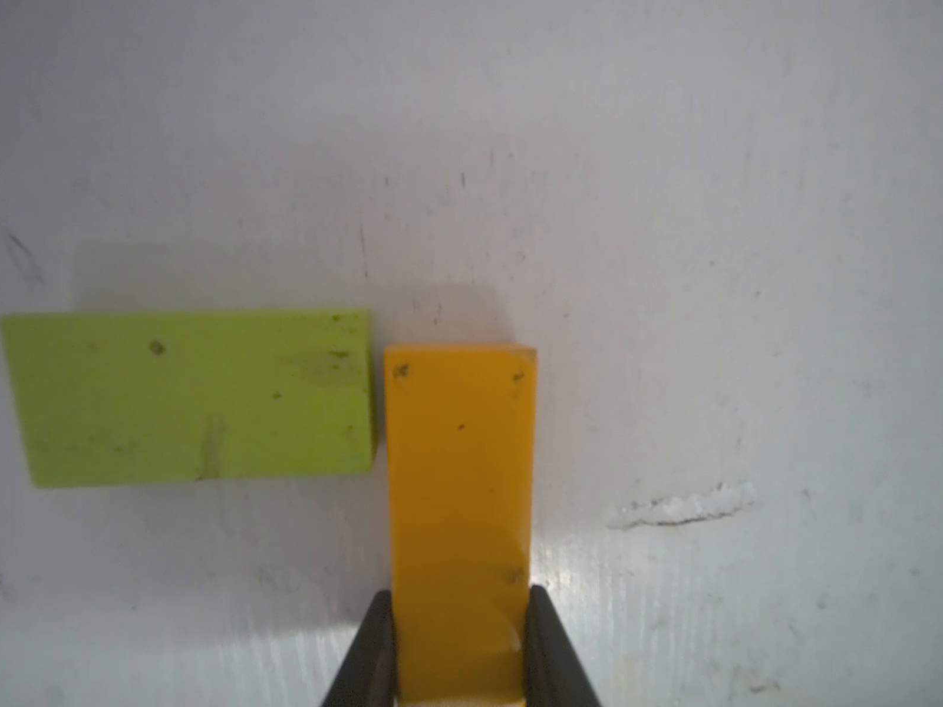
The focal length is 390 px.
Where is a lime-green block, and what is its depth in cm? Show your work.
Position in the image: (148, 396)
Edge pixels: (15, 401), (371, 387)
Span in pixels = √((371 − 15)² + (401 − 387)²) = 356 px
Actual span ≈ 5.9 cm
Depth = focal length × actual span / span in pixels = 390 × 5.9 / 356 = 6.5 cm
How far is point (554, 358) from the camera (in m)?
0.088
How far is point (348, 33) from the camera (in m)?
0.074
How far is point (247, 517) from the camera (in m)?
0.088
